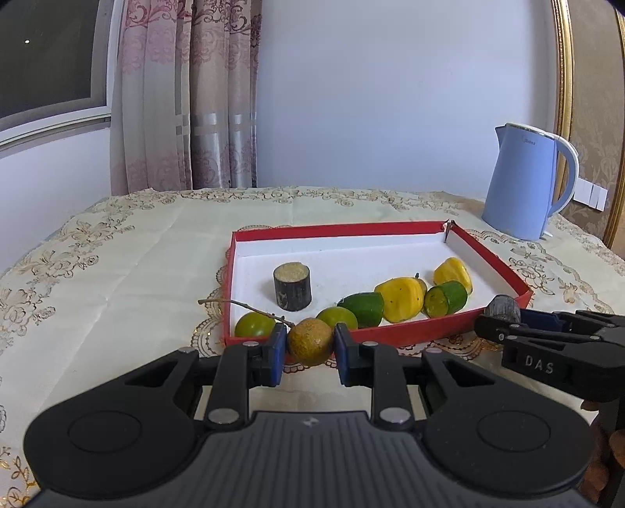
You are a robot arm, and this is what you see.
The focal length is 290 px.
more distant of the point at column 74, row 349 / the point at column 348, row 269 - The point at column 348, row 269
camera-to-point at column 139, row 374 distance - 2.9 inches
the point at column 228, row 117 depth - 38.9 inches
depth reading for the point at column 218, row 160 - 35.0 inches
est. distance the point at column 218, row 160 to the point at column 139, row 374 - 36.5 inches
the point at column 492, row 317 distance from viewpoint - 7.7 inches
